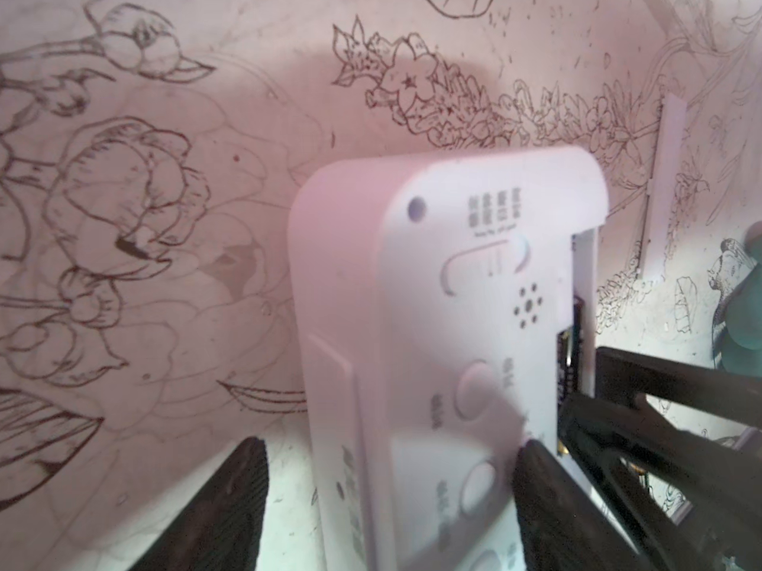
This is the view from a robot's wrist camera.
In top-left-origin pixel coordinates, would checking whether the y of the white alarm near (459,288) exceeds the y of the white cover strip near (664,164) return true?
Yes
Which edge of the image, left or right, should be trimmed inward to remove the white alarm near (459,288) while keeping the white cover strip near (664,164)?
Left
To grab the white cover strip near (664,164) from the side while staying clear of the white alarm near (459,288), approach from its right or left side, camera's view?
Right
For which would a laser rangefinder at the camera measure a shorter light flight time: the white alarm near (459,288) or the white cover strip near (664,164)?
The white alarm
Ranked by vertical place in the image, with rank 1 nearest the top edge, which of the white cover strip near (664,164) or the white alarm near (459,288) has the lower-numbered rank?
The white cover strip
